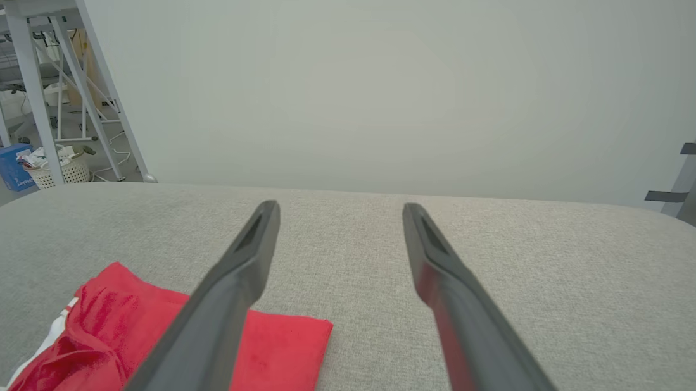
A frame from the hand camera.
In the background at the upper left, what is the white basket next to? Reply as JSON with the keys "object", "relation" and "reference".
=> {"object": "white basket", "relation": "next to", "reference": "blue box"}
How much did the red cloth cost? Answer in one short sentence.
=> I can't tell its price from the photo.
The spot at (348,366) from the point at (279,354), distance, in millimetres? A rough figure will do. Say it as you would aloud.
=> Fifty millimetres.
What is the range offset of the spot at (263,14) behind the spot at (375,321), in millimetres? A rough figure will do. Say it as you would aloud.
=> Two hundred ninety-seven millimetres.
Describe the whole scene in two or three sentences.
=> Two grey gripper fingers reach over a light grey, fabric-like surface, with a piece of bright red cloth lying at the lower left. A plain pale wall or panel fills the background. At the upper left, a metal frame stands near a white basket and a blue box on the floor.
Could you estimate how far the spot at (67,138) is from the camera, in millimetres? A rough figure will do. Say it as you would aloud.
=> Two thousand one hundred thirty-two millimetres.
At what distance from the camera does the point at (279,354) appear, in millimetres? A rough figure will do. Say it as you would aloud.
=> Two hundred twenty-seven millimetres.
